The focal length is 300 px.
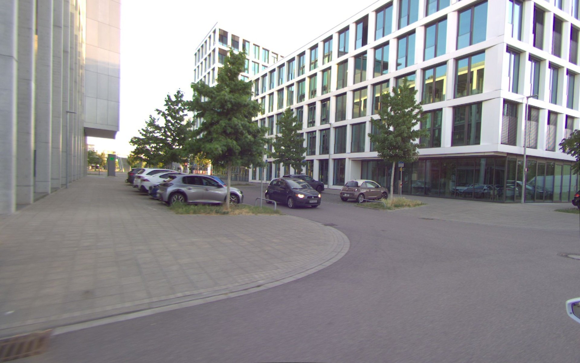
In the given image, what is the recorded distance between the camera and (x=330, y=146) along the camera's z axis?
111 ft

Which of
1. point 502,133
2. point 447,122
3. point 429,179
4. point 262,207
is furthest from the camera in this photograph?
point 429,179

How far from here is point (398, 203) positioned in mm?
17338

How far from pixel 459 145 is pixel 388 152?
7.12m

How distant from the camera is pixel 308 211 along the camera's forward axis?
13284mm

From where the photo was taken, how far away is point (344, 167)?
3157cm

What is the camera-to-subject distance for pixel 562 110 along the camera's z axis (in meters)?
23.5

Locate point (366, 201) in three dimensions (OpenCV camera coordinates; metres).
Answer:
(4.45, 1.05, 17.86)

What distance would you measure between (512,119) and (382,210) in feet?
44.5

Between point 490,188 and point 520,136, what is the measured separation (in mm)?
3942

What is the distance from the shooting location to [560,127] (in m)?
23.6

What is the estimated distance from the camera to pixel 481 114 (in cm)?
2042

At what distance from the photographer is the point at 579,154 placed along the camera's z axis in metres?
15.3

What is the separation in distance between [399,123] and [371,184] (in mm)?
4807

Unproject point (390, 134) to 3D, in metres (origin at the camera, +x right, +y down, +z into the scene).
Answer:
(5.67, -2.72, 17.16)

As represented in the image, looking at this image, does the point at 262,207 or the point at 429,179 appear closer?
the point at 262,207

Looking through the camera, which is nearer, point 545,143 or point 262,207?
point 262,207

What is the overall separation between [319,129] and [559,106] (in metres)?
21.8

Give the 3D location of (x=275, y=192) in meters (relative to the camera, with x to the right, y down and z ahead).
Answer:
(-0.92, 0.47, 16.49)

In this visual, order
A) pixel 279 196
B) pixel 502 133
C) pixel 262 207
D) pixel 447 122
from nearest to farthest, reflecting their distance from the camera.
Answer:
pixel 262 207, pixel 279 196, pixel 502 133, pixel 447 122

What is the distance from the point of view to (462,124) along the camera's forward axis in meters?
21.8

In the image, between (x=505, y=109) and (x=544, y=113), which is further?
(x=544, y=113)

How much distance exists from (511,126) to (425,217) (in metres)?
14.3
